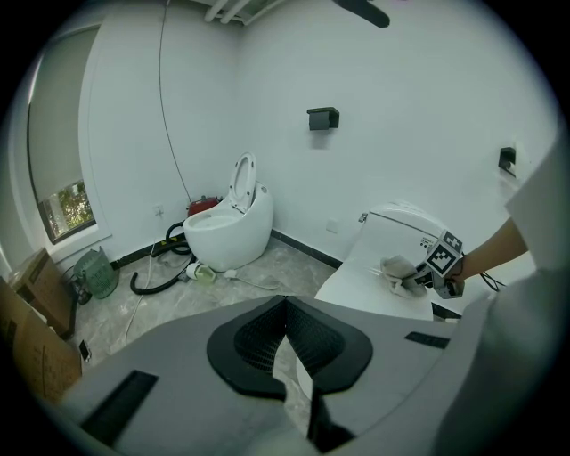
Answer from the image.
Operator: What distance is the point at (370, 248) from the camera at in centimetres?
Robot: 51.7 cm
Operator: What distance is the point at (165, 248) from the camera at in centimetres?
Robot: 100.6 cm
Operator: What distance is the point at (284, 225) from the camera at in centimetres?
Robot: 130.4 cm
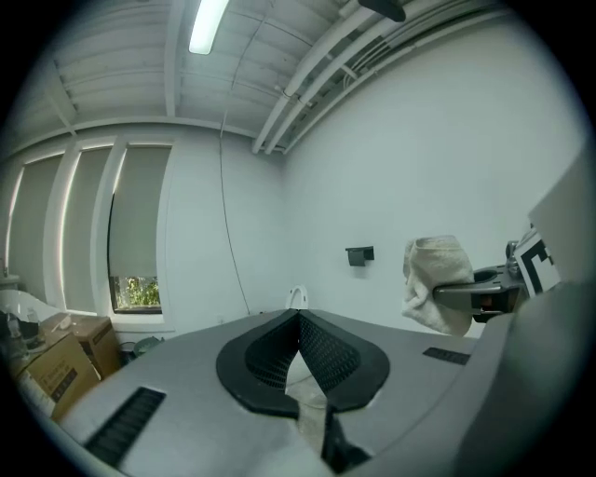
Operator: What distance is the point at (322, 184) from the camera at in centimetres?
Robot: 138.8 cm
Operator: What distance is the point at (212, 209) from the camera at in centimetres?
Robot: 151.0 cm
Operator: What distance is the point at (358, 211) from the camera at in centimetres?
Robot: 106.1 cm
